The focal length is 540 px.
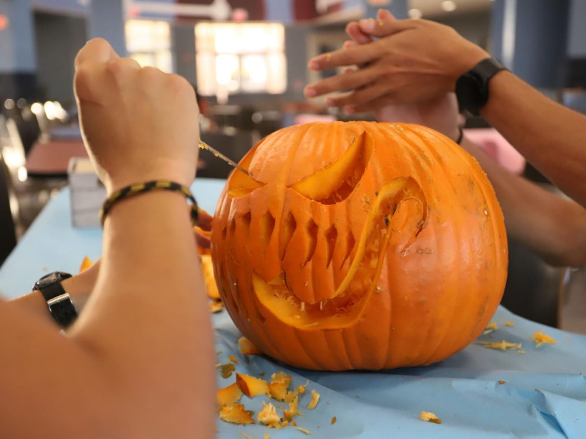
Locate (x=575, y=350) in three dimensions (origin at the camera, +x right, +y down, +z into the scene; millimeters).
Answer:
(424, 197, 810)

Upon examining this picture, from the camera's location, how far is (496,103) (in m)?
0.89

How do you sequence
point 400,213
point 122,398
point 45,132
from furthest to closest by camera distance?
point 45,132, point 400,213, point 122,398

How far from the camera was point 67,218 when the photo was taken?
5.21ft

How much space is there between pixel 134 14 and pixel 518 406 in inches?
492

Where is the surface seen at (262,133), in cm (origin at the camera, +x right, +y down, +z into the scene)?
(-30, -84, 526)

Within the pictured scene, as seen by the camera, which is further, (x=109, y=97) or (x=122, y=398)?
(x=109, y=97)

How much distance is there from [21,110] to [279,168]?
792cm

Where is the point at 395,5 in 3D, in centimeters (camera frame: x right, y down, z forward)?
(164, -343, 862)

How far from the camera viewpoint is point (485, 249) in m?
0.71

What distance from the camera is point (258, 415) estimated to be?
1.96ft

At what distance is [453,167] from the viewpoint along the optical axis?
2.41 ft

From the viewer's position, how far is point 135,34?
1271cm

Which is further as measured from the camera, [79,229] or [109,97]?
[79,229]

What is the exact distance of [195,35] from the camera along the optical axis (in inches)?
506

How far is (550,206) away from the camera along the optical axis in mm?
1079

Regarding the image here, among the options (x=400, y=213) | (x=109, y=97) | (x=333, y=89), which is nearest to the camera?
(x=109, y=97)

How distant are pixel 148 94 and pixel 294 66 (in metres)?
14.2

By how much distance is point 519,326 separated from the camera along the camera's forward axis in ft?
2.93

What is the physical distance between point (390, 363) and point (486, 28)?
15483mm

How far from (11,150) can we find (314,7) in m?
8.30

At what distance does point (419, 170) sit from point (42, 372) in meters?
0.53

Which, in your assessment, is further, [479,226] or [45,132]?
[45,132]
